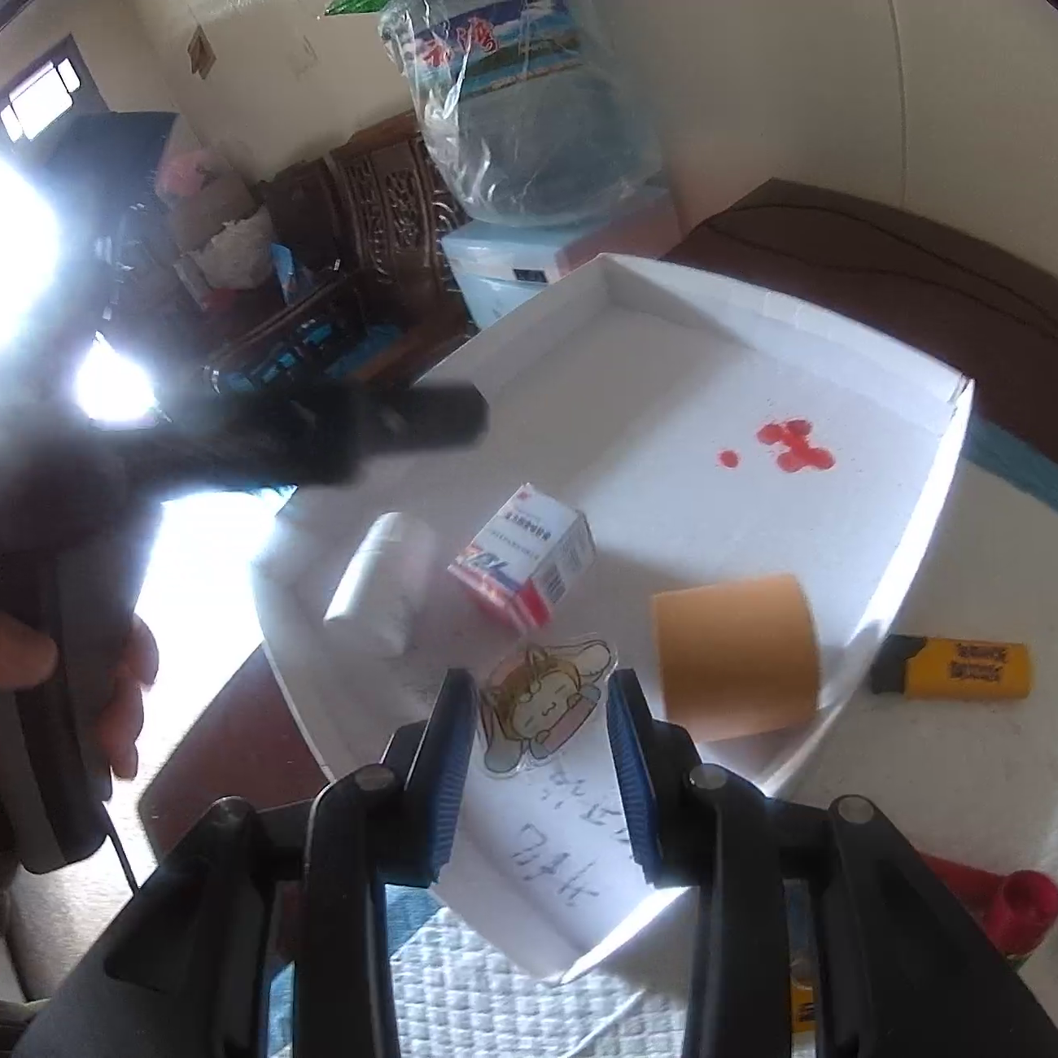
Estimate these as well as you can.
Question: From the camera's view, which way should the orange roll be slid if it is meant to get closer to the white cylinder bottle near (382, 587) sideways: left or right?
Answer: Left.

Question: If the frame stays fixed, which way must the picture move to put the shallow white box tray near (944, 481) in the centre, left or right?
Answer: Left.

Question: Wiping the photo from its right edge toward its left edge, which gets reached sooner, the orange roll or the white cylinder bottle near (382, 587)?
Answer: The orange roll.

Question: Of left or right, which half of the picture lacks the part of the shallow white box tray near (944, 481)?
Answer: Left.

